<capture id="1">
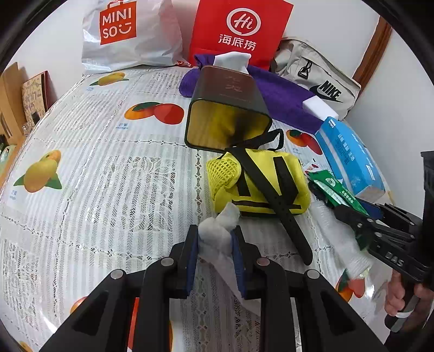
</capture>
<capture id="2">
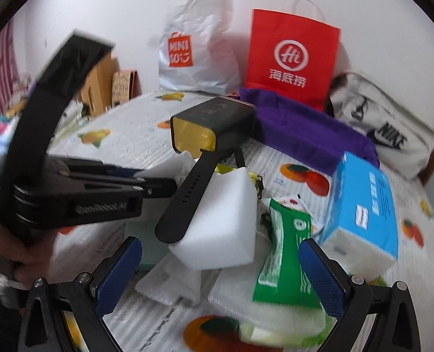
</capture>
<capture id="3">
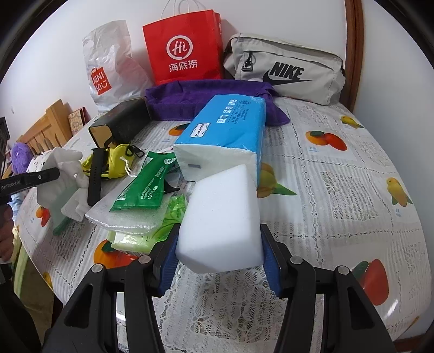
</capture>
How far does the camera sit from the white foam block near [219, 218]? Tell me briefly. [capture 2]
It's 10.4 cm away.

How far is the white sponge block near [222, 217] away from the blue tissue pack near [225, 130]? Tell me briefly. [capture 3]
They're about 10.1 cm apart.

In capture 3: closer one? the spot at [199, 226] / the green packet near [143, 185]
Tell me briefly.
Pretty sure it's the spot at [199, 226].

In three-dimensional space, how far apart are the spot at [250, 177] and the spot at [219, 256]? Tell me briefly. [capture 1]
Best guess: 7.2 cm.

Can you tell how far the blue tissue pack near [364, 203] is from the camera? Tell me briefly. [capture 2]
About 14.6 cm from the camera.

